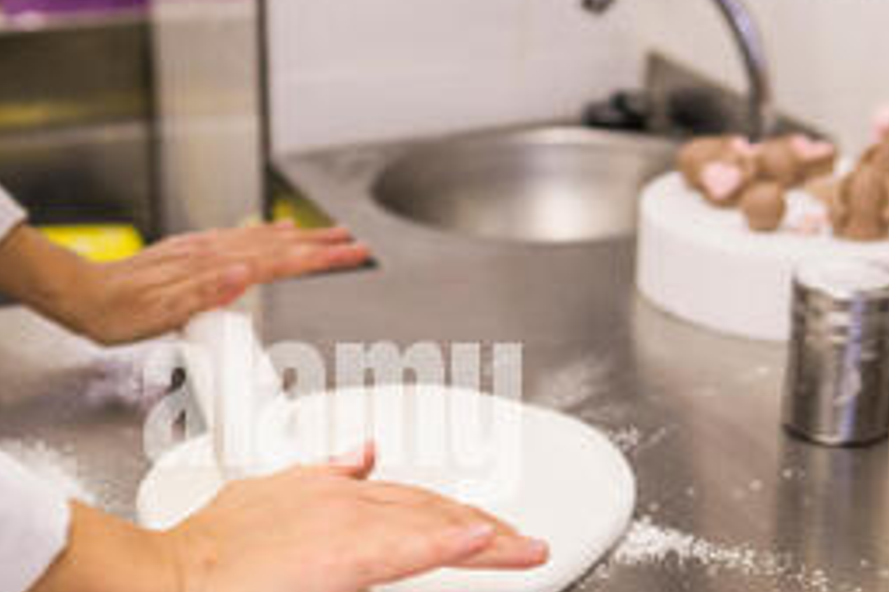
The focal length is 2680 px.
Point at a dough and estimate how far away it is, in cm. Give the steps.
Position in the image: (460, 467)
Edges: (169, 450), (631, 509)
Size in pixels = sqrt((631 - 169)^2 + (509 - 450)^2) = 466 px
True size ≈ 25.0 cm
Depth = focal length * true size / size in pixels = 2680 * 25.0 / 466 = 143.8 cm
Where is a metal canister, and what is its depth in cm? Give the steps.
Position in the image: (845, 352)
Edges: (831, 443), (855, 260)
Size in pixels = sqrt((855 - 831)^2 + (443 - 260)^2) = 185 px
True size ≈ 10.1 cm
Depth = focal length * true size / size in pixels = 2680 * 10.1 / 185 = 146.3 cm
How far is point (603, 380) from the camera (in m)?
1.586
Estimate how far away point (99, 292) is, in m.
1.603
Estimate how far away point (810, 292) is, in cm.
146.5
